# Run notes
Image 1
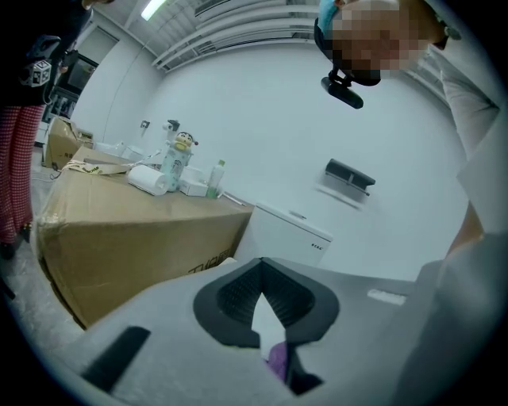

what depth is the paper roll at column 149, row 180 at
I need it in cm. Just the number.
25.3

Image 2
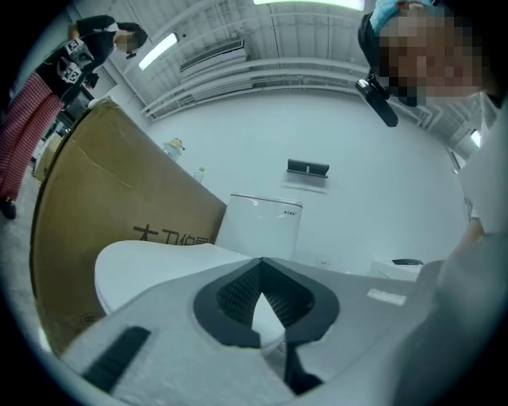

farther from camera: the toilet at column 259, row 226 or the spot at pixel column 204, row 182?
spot at pixel column 204, row 182

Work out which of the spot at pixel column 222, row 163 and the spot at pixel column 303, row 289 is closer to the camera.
spot at pixel column 303, row 289

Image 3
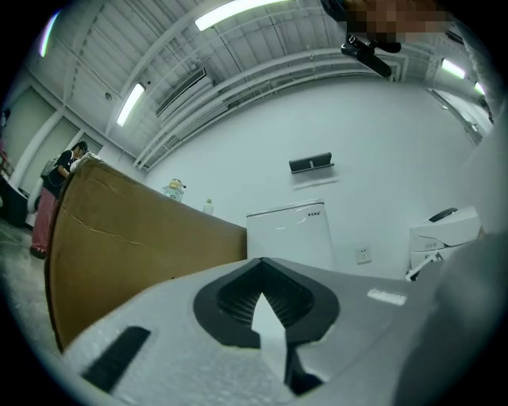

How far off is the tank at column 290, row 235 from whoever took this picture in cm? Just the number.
45.9

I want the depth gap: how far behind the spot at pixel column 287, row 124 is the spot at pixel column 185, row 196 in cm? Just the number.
24.1

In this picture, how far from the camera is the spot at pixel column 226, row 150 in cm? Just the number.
131.6

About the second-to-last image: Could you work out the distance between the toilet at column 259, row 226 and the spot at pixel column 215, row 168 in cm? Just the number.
78.8

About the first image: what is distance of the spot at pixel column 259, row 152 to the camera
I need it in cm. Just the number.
81.3

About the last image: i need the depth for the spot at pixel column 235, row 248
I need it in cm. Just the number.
49.3

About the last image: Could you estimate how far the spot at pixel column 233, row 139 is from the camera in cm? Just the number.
136.6

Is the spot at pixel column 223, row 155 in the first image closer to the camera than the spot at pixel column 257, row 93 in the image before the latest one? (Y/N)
Y.

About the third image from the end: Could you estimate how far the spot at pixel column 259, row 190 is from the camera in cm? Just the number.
79.5

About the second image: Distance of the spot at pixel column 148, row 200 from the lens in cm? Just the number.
25.0

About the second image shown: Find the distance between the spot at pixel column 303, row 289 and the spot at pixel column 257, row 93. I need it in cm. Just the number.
237.8

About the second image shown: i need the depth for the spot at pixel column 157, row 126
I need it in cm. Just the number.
211.7

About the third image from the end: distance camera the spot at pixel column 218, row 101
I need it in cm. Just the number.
98.9

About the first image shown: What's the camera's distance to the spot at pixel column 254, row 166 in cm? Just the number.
81.6

